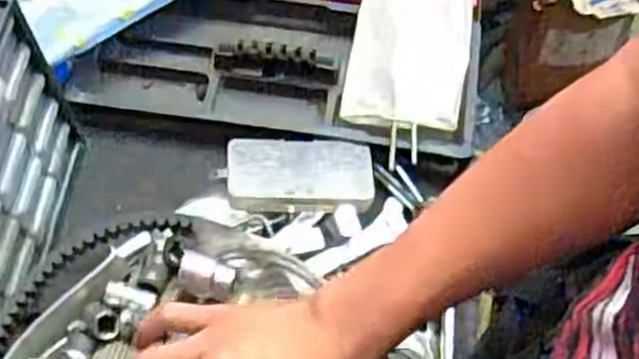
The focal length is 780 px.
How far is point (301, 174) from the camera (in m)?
0.69
